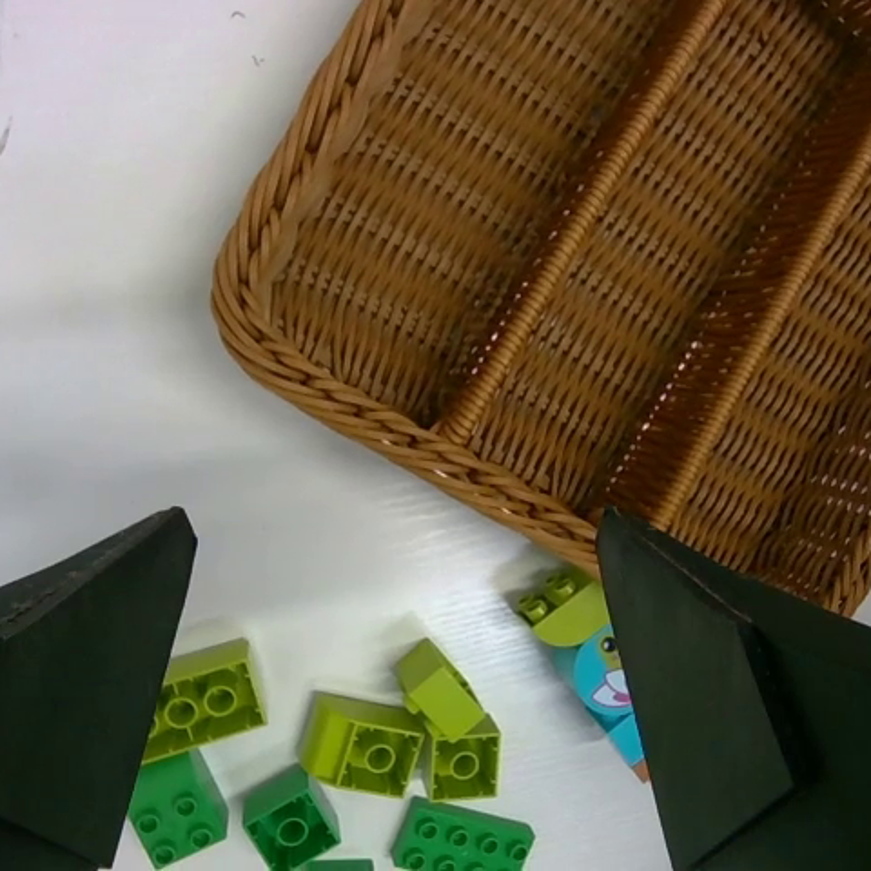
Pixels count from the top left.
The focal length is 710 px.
To fix the centring error on the wicker tray at pixel (x=654, y=258), should the camera be rotated right or left?

Right

Tap the green lego at pixel (x=176, y=812) on its left side, camera view. Does the green lego at pixel (x=176, y=812) end up closer or farther, relative to the lime brick at pixel (x=363, y=744)?

Closer

If the green lego at pixel (x=176, y=812) is dragged toward the lime brick at pixel (x=363, y=744), which side of the green lego at pixel (x=176, y=812) trails, right or left?

Left

Suppose the lens faces south horizontally: is the wicker tray at pixel (x=654, y=258) more to the west or east of the image centre?

West

